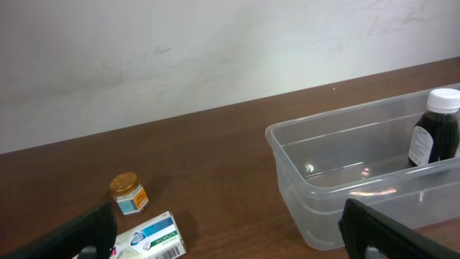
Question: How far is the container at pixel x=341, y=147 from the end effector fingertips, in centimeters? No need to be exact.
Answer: 29 cm

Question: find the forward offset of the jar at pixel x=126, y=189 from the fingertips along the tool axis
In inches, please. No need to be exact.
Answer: 7 in

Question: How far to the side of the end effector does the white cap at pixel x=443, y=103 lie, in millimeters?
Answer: Right 248 mm

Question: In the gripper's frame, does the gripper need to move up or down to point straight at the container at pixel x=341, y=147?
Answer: Down

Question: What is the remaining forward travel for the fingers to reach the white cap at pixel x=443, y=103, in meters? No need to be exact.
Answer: 0.19 m

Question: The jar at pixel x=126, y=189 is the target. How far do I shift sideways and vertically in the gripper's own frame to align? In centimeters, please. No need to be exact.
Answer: Left 14 cm and down 14 cm

